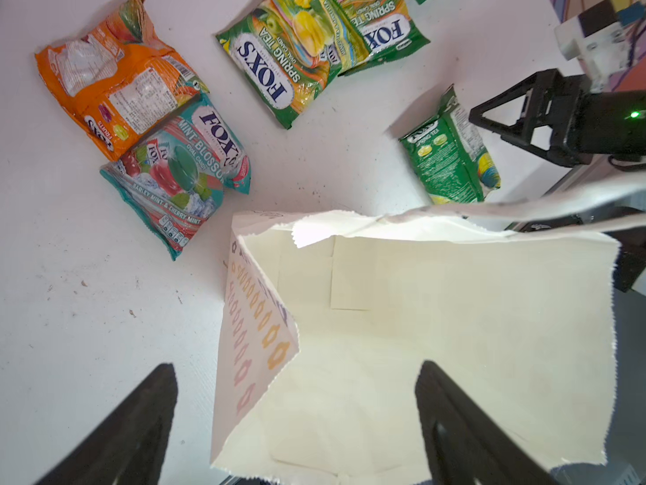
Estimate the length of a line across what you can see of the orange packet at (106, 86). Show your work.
True size ≈ 13.3 cm
Endpoints: (67, 112), (169, 46)
Size in pixels = √((169 − 67)² + (112 − 46)²) = 121 px
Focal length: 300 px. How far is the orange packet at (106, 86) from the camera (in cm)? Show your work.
Distance = focal length × true size / size in pixels = 300 × 13.3 / 121 = 33.0 cm
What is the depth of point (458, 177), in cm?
40.9
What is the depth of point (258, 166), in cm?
39.3
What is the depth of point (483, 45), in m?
0.467
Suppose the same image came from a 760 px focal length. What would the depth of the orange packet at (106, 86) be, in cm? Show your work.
Distance = focal length × true size / size in pixels = 760 × 13.3 / 121 = 83.5 cm
